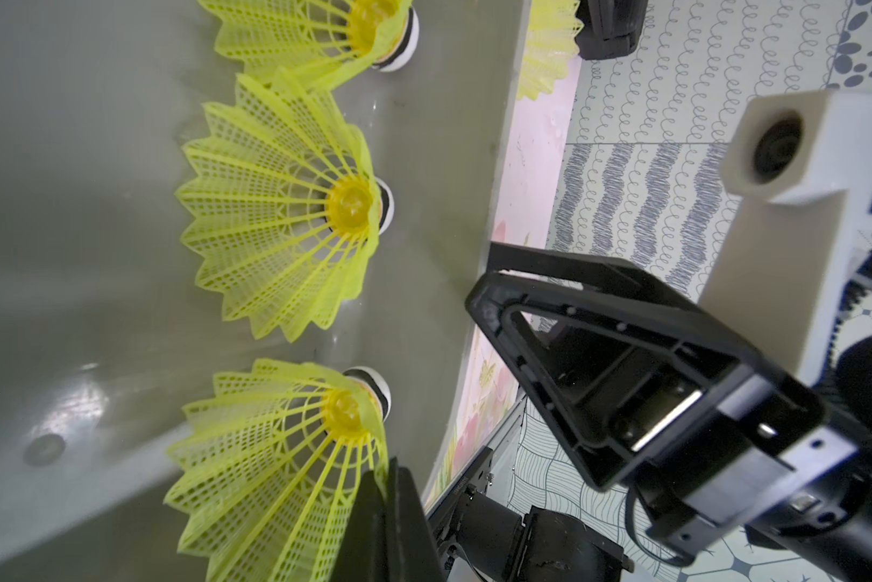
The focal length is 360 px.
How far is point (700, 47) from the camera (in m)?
0.49
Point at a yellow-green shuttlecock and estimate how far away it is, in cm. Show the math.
Location: (322, 24)
Edges: (219, 30), (406, 30)
Size in pixels = 406 - 219 = 187 px
Actual size ≈ 6.2 cm
Distance = focal length × actual size / size in pixels = 360 × 6.2 / 187 = 11.9 cm
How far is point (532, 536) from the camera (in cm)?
33.2
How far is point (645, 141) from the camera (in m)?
0.53
